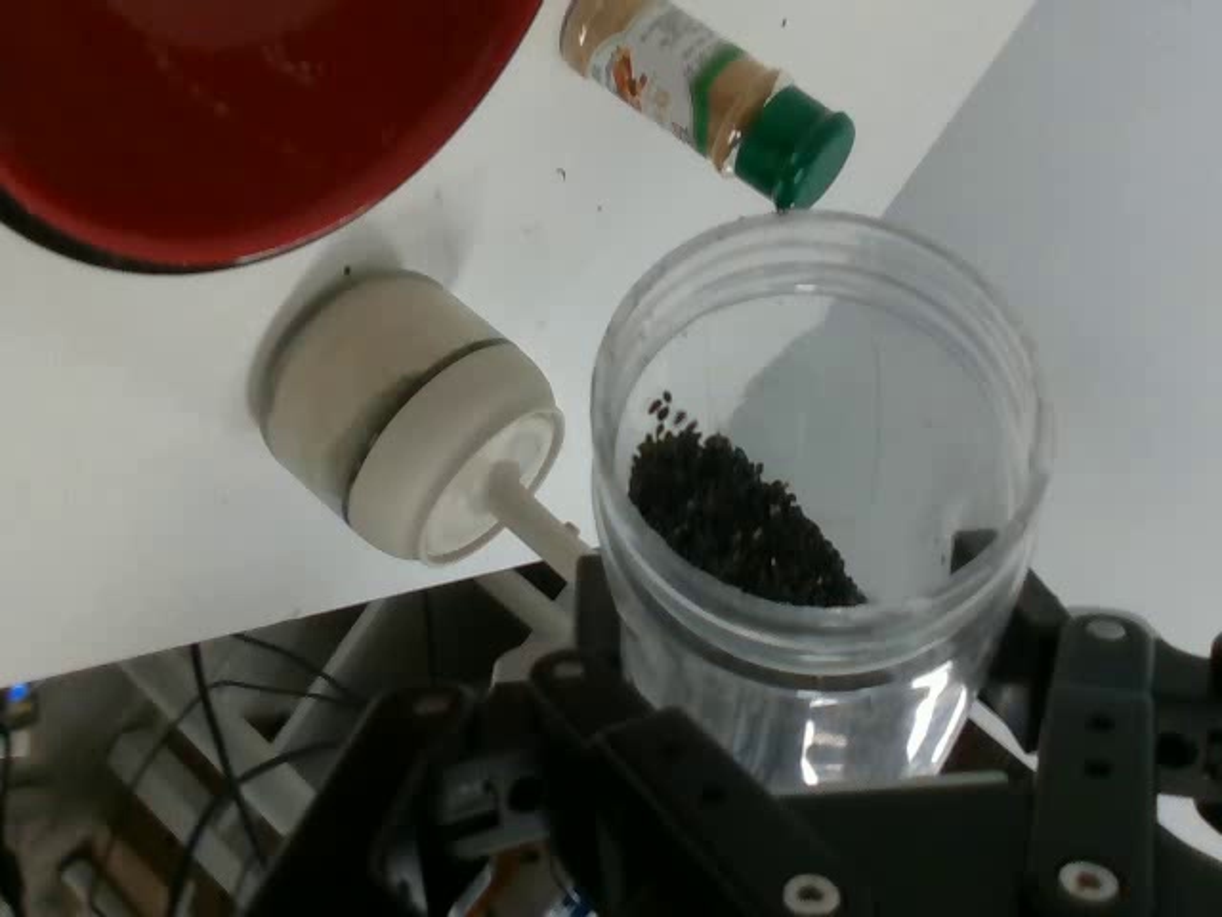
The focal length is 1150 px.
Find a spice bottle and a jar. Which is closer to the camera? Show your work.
Spice bottle: pixel (736, 109), depth ≈ 36.5 cm
Jar: pixel (854, 358), depth ≈ 18.7 cm
Compare the depths: 18.7 < 36.5
Closer: jar
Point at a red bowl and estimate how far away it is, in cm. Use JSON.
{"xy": [180, 132], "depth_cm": 24.4}
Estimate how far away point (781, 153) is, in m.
0.359
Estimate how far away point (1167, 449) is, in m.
1.050
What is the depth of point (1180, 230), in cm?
100.1
